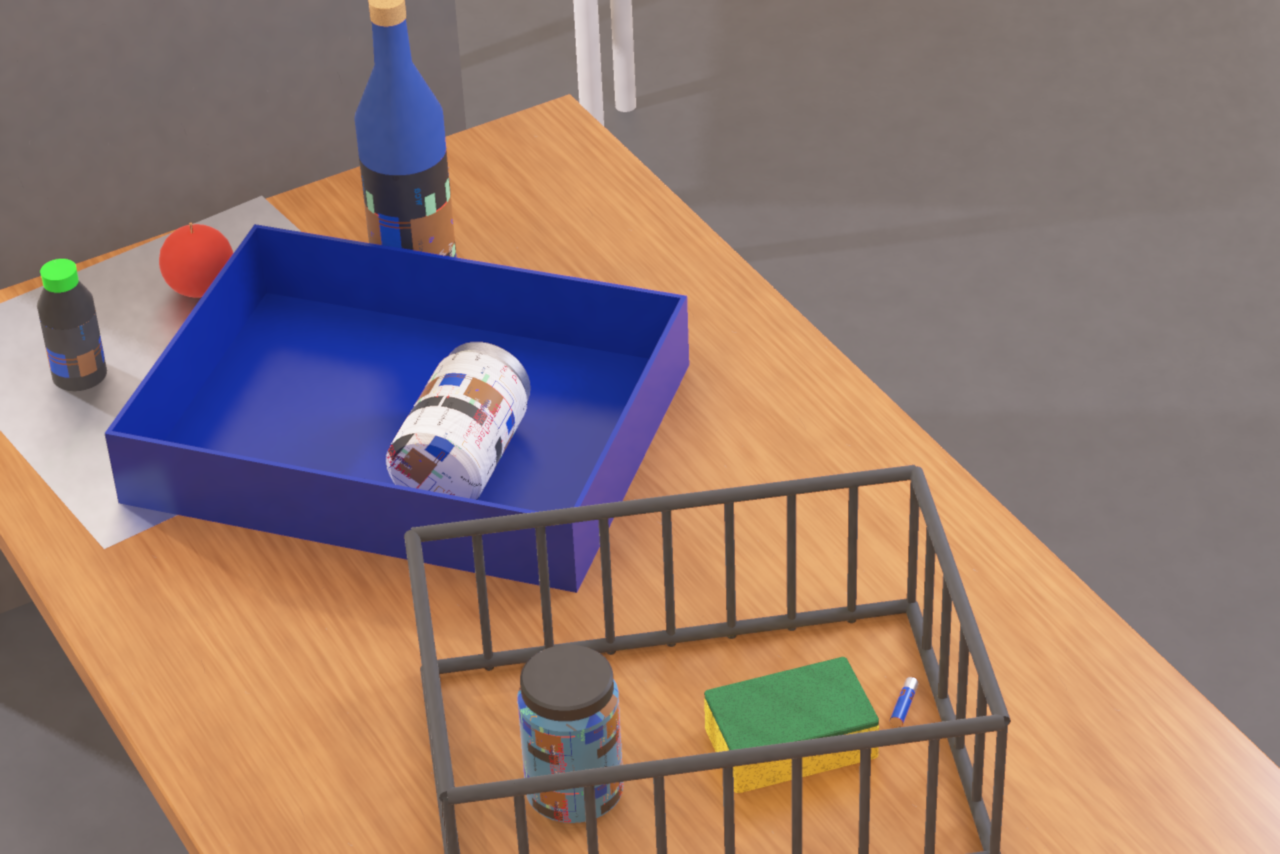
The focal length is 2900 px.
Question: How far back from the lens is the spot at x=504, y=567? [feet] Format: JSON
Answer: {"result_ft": 7.5}

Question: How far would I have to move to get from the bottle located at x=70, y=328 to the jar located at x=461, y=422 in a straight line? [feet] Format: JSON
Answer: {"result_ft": 1.2}

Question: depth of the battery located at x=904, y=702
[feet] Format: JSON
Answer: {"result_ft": 7.1}

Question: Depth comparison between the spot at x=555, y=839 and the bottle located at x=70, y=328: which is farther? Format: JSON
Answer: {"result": "bottle located at x=70, y=328"}

